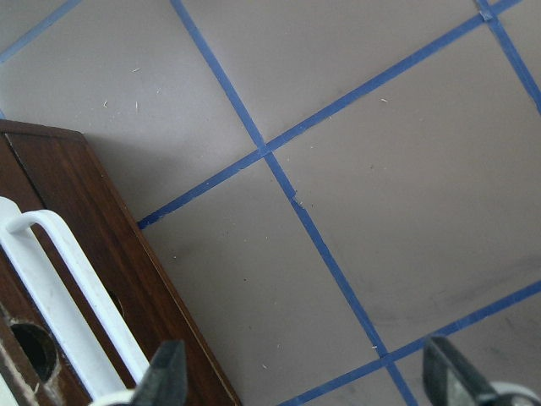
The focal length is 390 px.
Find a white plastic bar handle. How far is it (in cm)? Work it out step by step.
Position in the image: (64, 319)
Endpoints: (15, 203), (124, 388)
Apparent size = sqrt((124 - 15)^2 + (388 - 203)^2) = 215 px
Real size ≈ 15.2 cm
Distance = focal length * real size / apparent size = 390 * 15.2 / 215 = 27.6 cm
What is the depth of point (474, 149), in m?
0.36
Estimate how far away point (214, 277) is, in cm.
41.4
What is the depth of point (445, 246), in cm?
37.6
